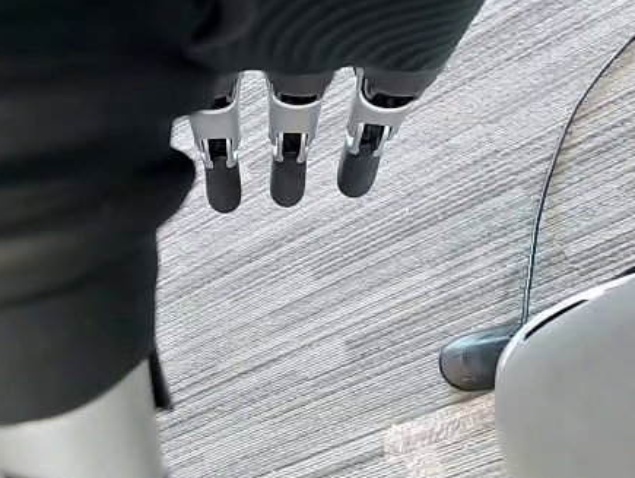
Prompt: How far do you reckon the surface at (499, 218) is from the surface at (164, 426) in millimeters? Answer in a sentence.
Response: The 3D distance between the surface at (499, 218) and the surface at (164, 426) comes to 531 mm.

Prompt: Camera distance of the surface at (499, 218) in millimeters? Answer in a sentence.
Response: The surface at (499, 218) lies at roughly 558 mm from the camera.

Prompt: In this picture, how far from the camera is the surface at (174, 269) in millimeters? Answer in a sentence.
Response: Looking through the camera, the surface at (174, 269) is about 652 mm away.

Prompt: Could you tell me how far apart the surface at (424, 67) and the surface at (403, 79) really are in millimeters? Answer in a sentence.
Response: The segment joining the surface at (424, 67) and the surface at (403, 79) has a length of 6 mm.

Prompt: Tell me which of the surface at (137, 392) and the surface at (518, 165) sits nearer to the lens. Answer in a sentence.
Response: Looking at the surface at (137, 392) and the surface at (518, 165), the camera sits closer to the surface at (137, 392).

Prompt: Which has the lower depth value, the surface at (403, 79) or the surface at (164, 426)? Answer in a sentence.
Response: Looking at the surface at (403, 79) and the surface at (164, 426), what sits nearer the lens is the surface at (403, 79).

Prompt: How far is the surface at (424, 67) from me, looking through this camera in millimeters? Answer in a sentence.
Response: The image puts the surface at (424, 67) at a depth of 96 mm.

